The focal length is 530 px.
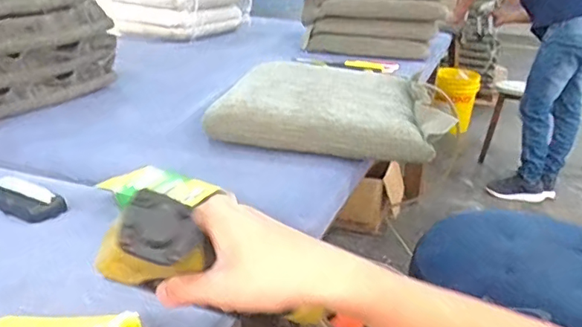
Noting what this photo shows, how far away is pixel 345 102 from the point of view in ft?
3.21

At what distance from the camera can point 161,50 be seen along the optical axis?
186.7 cm

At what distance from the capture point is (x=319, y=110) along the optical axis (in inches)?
35.48

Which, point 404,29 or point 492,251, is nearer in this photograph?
point 492,251

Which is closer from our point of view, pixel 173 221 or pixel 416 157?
pixel 173 221

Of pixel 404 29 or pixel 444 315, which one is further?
pixel 404 29

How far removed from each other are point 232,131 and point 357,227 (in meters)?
1.46

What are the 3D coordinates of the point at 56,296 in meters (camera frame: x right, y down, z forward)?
(-0.231, 0.132, 0.530)

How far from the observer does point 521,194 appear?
107.72 inches

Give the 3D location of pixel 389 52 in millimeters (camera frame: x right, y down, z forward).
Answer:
(352, -399, 1886)

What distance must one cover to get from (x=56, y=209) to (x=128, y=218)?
40.0cm

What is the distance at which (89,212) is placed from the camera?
2.243 ft

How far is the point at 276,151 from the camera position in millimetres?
877

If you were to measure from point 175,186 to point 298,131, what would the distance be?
0.25m

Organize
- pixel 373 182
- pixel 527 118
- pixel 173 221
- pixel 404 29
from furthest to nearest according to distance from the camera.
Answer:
pixel 527 118
pixel 373 182
pixel 404 29
pixel 173 221

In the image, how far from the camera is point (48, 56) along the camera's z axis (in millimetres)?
1051

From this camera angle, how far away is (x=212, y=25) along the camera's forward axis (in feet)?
6.60

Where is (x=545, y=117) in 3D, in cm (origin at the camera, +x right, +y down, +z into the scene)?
(129.1, -23.6, 265.0)

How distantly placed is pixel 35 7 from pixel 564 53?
7.926 ft

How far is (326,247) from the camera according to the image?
369 millimetres

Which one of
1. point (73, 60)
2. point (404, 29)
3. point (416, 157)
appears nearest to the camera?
point (416, 157)

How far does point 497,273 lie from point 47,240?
0.73 m

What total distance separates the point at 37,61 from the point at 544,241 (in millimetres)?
1034
